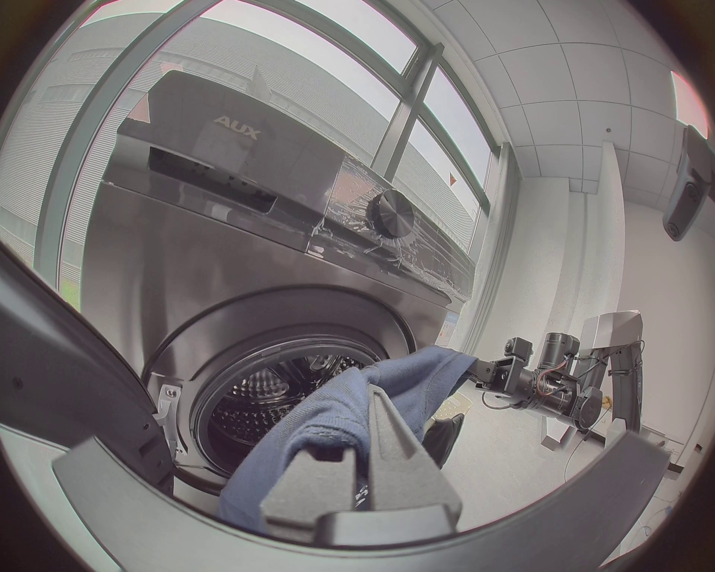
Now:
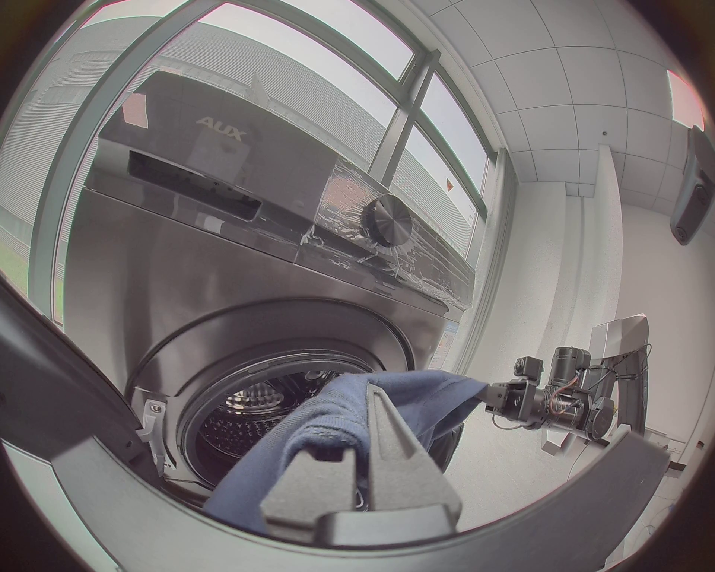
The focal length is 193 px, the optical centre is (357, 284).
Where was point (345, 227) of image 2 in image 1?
[352, 220]
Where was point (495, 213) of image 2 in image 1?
[497, 207]
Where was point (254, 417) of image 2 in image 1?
[260, 406]
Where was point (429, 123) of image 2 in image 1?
[432, 117]
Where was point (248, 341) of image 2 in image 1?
[261, 326]
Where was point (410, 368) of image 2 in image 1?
[411, 352]
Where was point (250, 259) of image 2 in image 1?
[265, 248]
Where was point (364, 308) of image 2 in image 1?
[369, 296]
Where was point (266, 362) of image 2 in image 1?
[279, 346]
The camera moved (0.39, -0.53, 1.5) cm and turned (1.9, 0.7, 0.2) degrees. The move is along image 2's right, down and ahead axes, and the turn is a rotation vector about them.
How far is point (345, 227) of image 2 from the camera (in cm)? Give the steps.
Match in image 1: (352, 220)
Lens distortion: small
Corrected for the turn = (352, 220) rotated by (-1.9, -0.7, -0.2) degrees = (349, 227)
Parallax in x = 349 − 345 = 4 px, too small to triangulate
Depth by eye ≈ 18.1 cm
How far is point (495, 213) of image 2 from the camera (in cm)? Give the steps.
Match in image 1: (497, 207)
Lens distortion: too large to triangulate
Depth by eye ≈ 173.4 cm
